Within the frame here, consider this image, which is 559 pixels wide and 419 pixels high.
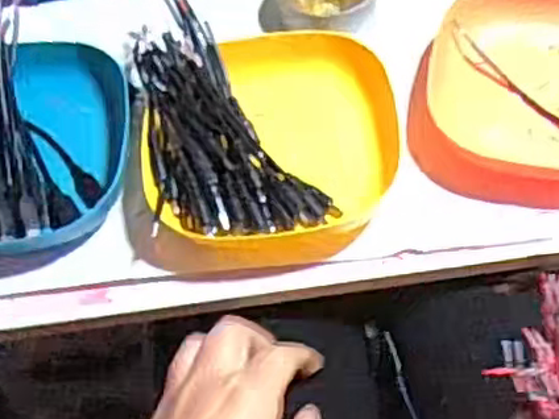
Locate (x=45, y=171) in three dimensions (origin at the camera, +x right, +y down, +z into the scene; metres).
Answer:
(-0.132, -0.020, 0.490)

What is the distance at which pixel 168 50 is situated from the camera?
0.484m

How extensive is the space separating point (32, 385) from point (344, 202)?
54.9 cm

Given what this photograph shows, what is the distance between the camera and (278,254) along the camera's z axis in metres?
0.441

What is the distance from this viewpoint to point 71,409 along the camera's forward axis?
2.900 feet

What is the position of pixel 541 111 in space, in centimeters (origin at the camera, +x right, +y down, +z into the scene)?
(15.2, -5.7, 46.5)

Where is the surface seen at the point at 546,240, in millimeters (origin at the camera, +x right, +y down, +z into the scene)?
(144, 16, 424)

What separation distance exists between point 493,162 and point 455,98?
0.152 feet

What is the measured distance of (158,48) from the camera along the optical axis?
1.596ft

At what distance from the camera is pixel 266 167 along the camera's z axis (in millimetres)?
454

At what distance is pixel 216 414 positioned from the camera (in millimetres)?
354

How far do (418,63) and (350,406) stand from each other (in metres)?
0.211

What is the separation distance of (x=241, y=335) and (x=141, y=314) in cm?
6.2

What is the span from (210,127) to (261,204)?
5.4 cm

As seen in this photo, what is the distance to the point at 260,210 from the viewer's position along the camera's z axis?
1.457 feet

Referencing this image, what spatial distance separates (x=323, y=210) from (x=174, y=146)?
8.9 cm

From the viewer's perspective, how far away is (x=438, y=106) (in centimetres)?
47.9

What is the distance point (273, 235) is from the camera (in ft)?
1.450
